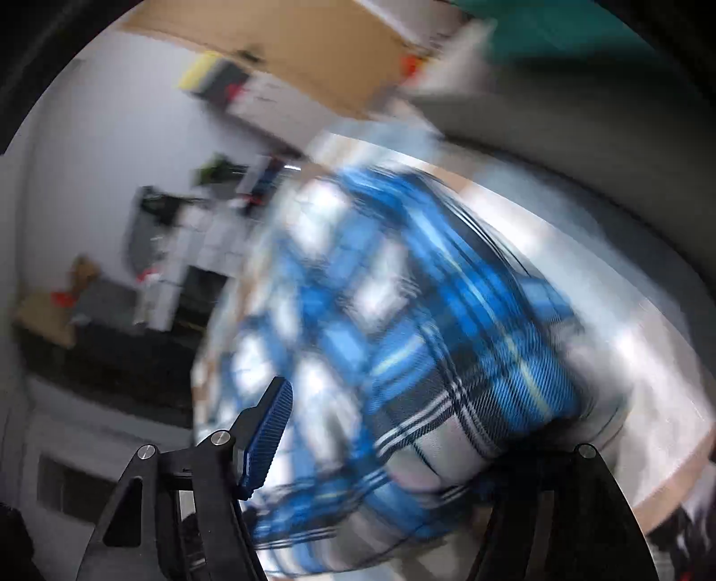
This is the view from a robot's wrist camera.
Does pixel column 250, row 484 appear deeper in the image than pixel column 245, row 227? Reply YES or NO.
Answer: NO
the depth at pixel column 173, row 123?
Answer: around 1.12 metres
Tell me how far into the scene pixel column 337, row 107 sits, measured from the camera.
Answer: around 1.48 metres
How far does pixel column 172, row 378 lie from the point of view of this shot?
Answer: around 1.80 metres
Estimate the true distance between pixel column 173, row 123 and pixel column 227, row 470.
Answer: around 2.01 metres
